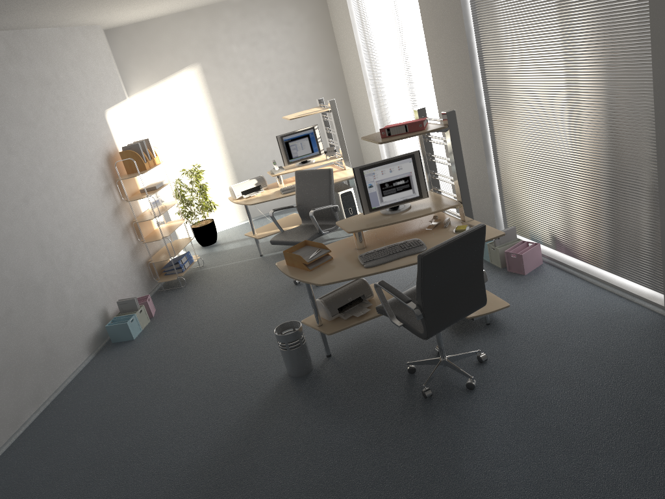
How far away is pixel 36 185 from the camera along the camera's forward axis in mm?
5204

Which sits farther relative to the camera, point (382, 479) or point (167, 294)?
point (167, 294)

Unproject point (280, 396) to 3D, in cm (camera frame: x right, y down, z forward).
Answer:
(-37, 105, 411)

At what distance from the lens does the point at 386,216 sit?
4.40 m

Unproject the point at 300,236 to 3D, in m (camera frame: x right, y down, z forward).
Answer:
(-0.31, -0.13, 5.58)

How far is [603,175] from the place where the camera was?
4.10 meters

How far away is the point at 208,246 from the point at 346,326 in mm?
4156

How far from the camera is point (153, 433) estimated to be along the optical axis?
407cm

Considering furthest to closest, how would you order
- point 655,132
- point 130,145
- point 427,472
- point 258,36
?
point 258,36 → point 130,145 → point 655,132 → point 427,472

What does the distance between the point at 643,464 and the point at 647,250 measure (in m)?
1.69

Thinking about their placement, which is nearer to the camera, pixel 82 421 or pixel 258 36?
pixel 82 421

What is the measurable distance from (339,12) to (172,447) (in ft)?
20.0

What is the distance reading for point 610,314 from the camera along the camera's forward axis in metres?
4.04

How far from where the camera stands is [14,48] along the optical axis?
523 centimetres

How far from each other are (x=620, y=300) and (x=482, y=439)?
1.71 m

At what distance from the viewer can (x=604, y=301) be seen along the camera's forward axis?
13.8 ft

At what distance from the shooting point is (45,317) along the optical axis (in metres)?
5.04

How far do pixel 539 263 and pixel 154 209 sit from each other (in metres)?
4.21

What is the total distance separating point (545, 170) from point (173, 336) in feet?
12.0

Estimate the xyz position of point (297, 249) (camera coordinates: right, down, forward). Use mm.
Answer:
(-269, 3, 4457)

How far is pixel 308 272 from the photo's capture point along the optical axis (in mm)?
4165

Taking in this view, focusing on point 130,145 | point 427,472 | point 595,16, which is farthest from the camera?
point 130,145
